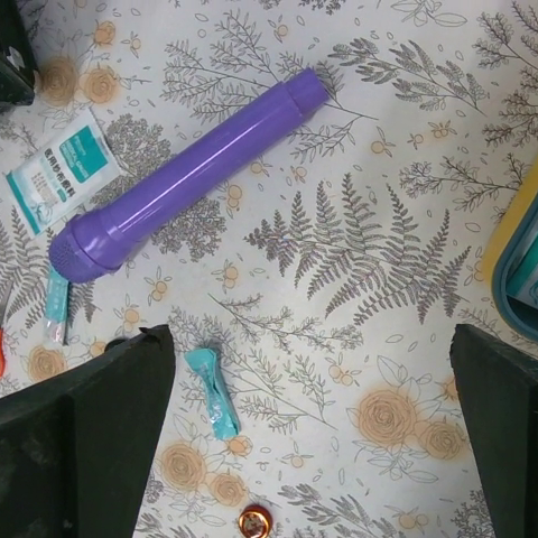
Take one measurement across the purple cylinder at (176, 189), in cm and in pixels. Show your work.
Real span ≈ 22.9 cm
Endpoints: (56, 269), (326, 91)
Span in the image = sqrt((326 - 56)^2 + (269 - 91)^2) = 323 px
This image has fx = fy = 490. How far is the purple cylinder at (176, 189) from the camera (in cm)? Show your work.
Distance = focal length * real span / span in the image = 490 * 22.9 / 323 = 34.7 cm
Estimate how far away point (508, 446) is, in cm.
10.5
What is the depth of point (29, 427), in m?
0.075
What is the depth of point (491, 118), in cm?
31.0
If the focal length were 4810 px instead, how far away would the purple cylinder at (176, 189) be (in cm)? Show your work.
Distance = focal length * real span / span in the image = 4810 * 22.9 / 323 = 341.0 cm
